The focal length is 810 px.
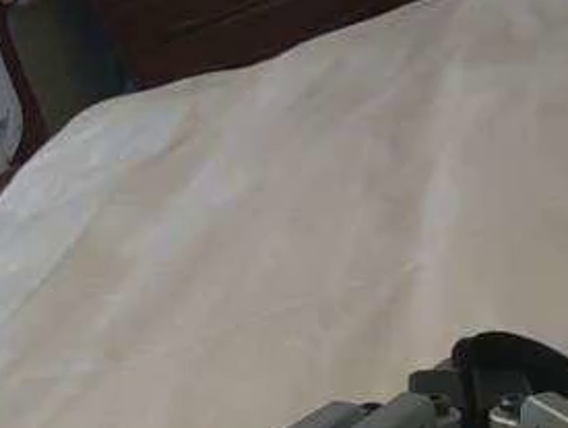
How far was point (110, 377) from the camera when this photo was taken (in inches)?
23.35

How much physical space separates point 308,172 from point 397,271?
9.56 inches

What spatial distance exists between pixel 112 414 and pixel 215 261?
0.558ft

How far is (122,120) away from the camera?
1245 mm

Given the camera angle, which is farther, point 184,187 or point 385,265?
point 184,187

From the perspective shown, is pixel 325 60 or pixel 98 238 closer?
pixel 98 238

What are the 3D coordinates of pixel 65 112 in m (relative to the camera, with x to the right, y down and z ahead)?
(-0.754, -0.359, 3.013)

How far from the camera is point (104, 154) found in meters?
1.137

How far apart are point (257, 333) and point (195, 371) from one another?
0.046m

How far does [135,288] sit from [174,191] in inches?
7.44

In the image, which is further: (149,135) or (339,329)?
(149,135)

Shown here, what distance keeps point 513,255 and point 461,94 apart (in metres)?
0.321

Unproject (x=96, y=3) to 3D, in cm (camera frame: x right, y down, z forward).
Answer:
(-62.8, -72.2, 289.2)

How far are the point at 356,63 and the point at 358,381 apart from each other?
63.7 centimetres

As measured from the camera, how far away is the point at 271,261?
0.637m

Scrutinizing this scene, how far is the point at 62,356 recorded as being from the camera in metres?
0.649

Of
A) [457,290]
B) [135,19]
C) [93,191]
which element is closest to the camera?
[457,290]

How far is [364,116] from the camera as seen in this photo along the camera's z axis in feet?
2.736

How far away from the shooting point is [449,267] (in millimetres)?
507

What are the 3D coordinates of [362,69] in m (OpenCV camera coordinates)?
(0.097, -0.177, 0.984)

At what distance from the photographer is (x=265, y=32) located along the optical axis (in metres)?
2.829

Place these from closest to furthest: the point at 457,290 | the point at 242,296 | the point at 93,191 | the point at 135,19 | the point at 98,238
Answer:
the point at 457,290, the point at 242,296, the point at 98,238, the point at 93,191, the point at 135,19

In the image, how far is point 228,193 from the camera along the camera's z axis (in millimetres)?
803
